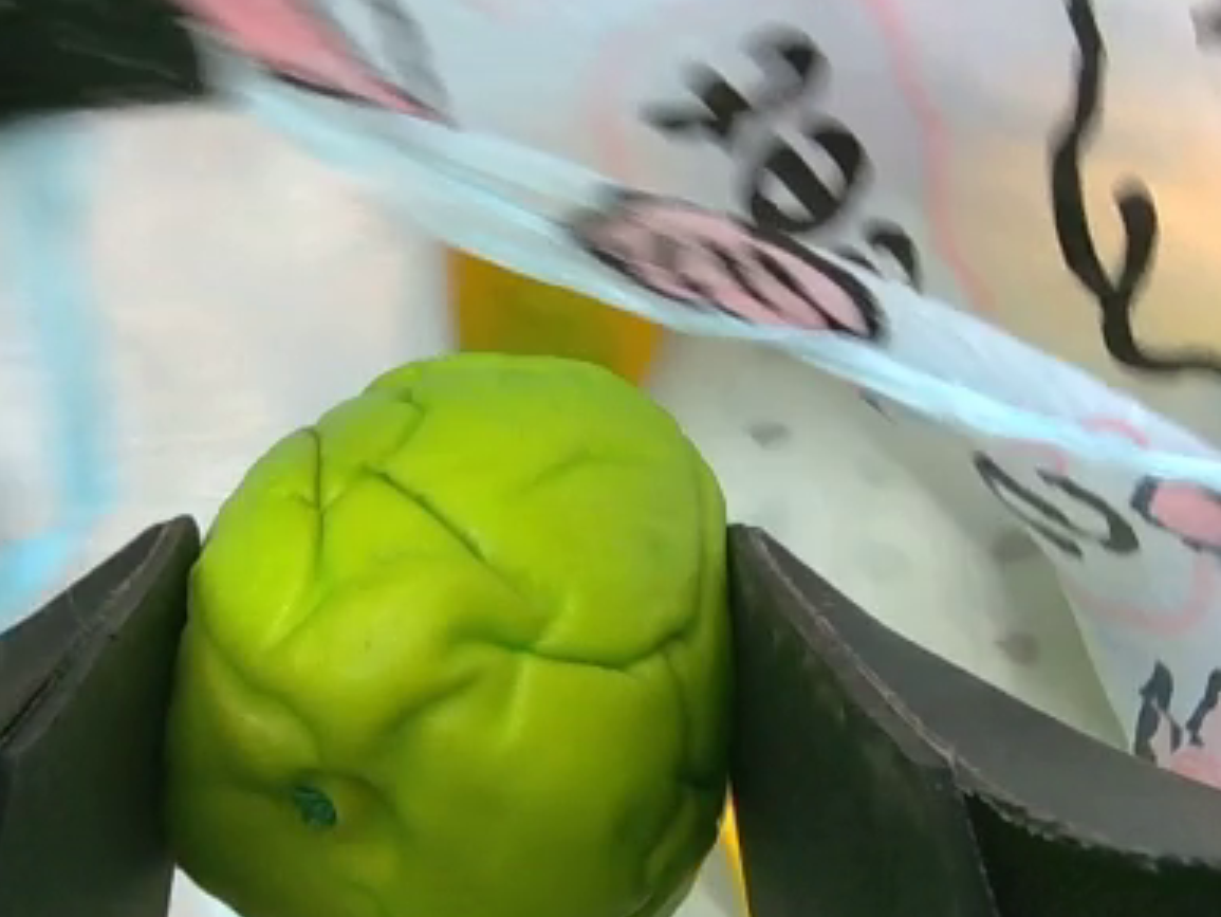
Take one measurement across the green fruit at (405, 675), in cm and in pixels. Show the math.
True size ≈ 5.4 cm
Opposite edges: (178, 666), (726, 688)
Size in pixels = √((726 − 178)² + (688 − 666)²) = 548 px
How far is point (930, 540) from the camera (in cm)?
30.8
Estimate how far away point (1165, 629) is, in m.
0.195
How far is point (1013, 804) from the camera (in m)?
0.069
